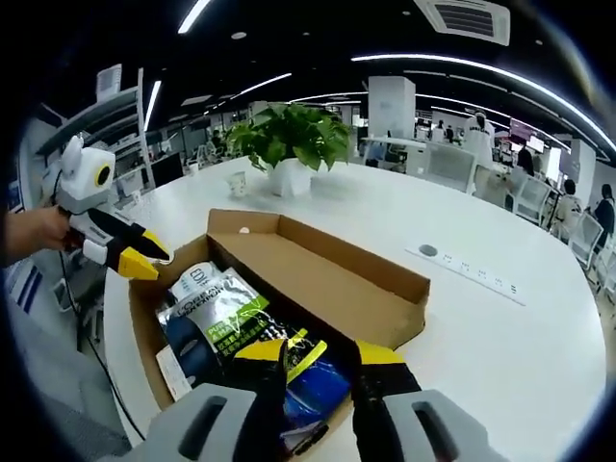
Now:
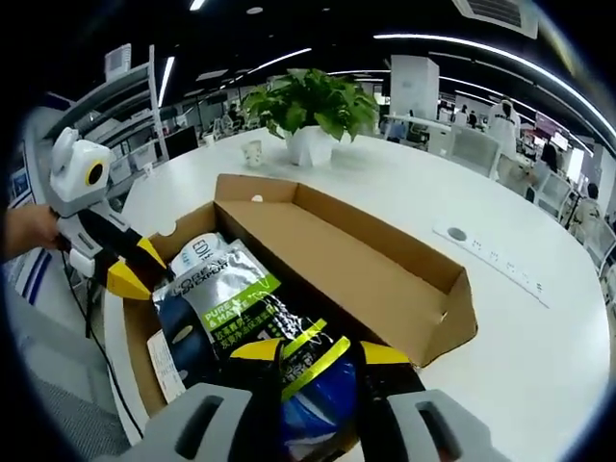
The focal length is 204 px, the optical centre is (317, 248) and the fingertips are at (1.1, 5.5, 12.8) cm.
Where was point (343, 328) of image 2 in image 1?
[322, 334]
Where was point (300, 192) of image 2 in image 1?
[283, 224]
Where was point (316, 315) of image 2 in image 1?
[299, 326]
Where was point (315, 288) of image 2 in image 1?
[299, 305]
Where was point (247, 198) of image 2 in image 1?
[236, 230]
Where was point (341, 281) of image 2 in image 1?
[318, 299]
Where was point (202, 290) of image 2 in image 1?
[203, 310]
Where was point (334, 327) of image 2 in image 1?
[314, 334]
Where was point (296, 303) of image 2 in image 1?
[284, 318]
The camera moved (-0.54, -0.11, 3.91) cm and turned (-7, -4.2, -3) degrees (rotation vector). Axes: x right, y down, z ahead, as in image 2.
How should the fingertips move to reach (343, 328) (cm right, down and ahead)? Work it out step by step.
Match in image 1: (322, 334)
Lens distortion: too large to triangulate
Depth by eye ≈ 13.2 cm
Right of the camera ≈ 1.8 cm
Down from the camera ≈ 5.5 cm
From the fingertips = (right, down, depth) - fingertips = (1.8, 5.5, 13.2) - (1.1, 5.5, 12.8) = (0.7, 0.0, 0.4) cm
Between the fingers? yes
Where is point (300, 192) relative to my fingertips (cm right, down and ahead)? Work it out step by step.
Match in image 1: (283, 224)
Lens distortion: small
Without the rotation = (283, 224) rotated by (7, 4.2, 3) degrees = (300, 197)
Parallax in y = 197 - 192 = 5 px, too small to triangulate
Depth by eye ≈ 34.6 cm
Right of the camera ≈ -2.9 cm
Down from the camera ≈ -9.7 cm
From the fingertips = (right, down, depth) - fingertips = (-2.9, -9.7, 34.6) - (1.1, 5.5, 12.8) = (-4.0, -15.2, 21.8) cm
Between the fingers? no
